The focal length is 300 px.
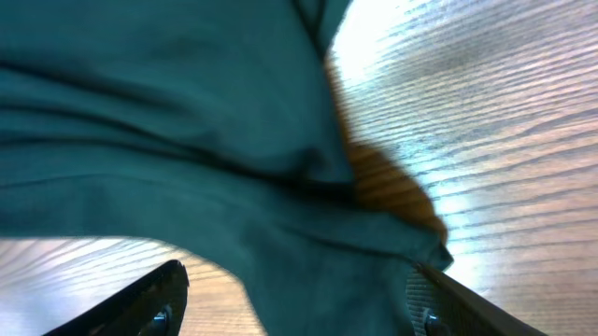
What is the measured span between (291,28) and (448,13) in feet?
0.24

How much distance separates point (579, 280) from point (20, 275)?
514 mm

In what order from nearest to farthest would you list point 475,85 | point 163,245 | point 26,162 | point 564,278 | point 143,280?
1. point 143,280
2. point 475,85
3. point 564,278
4. point 26,162
5. point 163,245

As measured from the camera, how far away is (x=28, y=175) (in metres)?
0.21

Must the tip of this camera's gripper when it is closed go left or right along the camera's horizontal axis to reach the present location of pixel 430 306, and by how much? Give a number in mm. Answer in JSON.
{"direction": "right", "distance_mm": 36}

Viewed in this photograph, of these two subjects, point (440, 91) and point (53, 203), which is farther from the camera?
point (53, 203)

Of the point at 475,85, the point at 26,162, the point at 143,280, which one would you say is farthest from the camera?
the point at 26,162

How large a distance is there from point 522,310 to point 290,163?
6.62 inches

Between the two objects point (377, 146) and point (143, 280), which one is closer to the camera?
point (143, 280)

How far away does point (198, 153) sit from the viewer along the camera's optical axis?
0.19 metres

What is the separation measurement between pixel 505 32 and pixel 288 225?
13.8 centimetres

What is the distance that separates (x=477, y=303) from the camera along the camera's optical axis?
66mm

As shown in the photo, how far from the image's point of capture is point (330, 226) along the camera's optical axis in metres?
0.16

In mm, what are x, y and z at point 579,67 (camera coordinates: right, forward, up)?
(124, 131, 43)

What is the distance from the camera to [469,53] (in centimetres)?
14.1

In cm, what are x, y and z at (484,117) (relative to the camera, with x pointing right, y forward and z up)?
(9.3, 14.9, 2.5)

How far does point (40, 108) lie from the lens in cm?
19.9

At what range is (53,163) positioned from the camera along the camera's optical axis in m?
0.20

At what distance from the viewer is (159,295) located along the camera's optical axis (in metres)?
0.08

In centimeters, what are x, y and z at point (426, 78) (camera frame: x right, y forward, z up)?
(6.5, 15.0, 4.4)

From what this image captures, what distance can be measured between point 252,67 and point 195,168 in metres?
0.07

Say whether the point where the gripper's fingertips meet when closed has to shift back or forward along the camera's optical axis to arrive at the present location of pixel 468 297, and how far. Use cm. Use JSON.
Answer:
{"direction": "back", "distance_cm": 2.6}

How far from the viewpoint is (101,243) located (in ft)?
0.92

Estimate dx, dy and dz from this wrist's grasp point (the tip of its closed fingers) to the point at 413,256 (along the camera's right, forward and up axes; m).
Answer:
(0.058, 0.054, -0.009)

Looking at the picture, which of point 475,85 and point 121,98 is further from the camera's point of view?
point 121,98

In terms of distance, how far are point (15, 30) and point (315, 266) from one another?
0.24 meters

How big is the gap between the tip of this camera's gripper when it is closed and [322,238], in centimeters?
6.6
